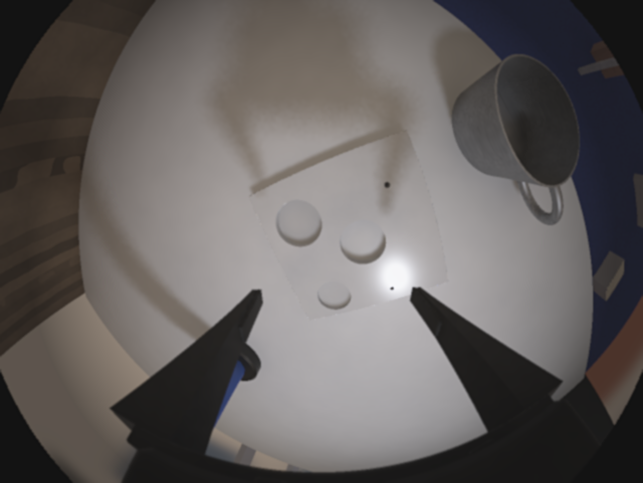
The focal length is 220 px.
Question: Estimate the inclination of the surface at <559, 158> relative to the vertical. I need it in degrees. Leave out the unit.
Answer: 1

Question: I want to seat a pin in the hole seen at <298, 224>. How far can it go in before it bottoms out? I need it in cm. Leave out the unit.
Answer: 0.7

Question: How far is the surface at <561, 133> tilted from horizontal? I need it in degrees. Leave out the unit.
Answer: 89

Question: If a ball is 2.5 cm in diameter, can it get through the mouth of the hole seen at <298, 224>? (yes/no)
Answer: yes

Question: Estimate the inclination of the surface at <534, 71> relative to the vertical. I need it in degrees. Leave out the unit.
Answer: 1

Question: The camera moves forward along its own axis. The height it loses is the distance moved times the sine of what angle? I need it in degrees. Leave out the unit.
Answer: 68

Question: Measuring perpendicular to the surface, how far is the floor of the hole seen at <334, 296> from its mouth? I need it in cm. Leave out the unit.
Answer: 0.5

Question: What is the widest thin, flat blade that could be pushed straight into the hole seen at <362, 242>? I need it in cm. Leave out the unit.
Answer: 3.8

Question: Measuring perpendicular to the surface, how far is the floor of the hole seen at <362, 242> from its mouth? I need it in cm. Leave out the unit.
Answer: 0.8

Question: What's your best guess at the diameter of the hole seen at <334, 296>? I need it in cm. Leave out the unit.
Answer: 3.1

